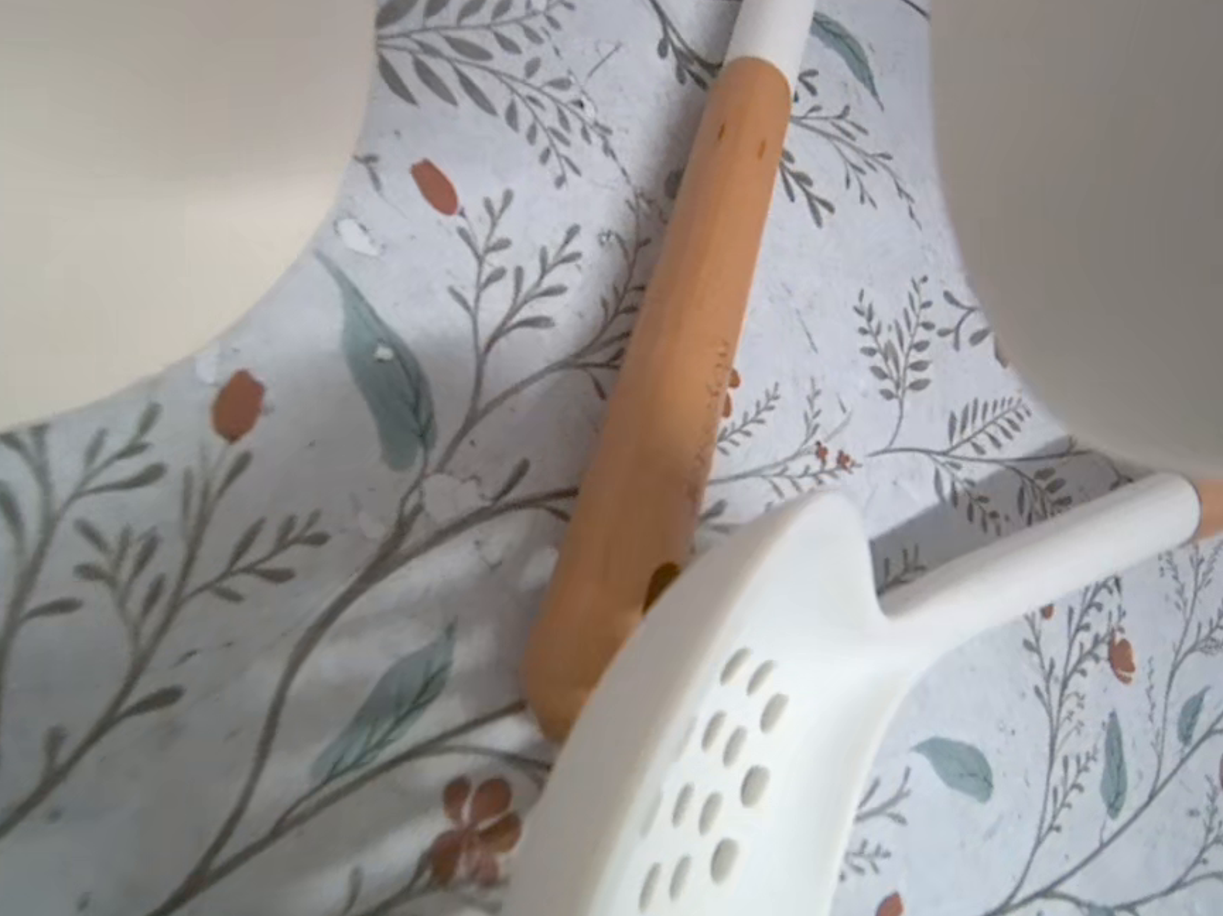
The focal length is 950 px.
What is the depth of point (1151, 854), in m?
0.227
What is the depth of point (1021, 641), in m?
0.212
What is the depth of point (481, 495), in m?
0.147
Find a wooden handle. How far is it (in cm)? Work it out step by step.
Pixel: (653, 453)
Opposite edges: (615, 385), (721, 420)
Size in pixels = sqrt((721 - 615)^2 + (420 - 385)^2) = 112 px
True size ≈ 1.8 cm
Distance from the camera = focal length * true size / size in pixels = 950 * 1.8 / 112 = 15.3 cm
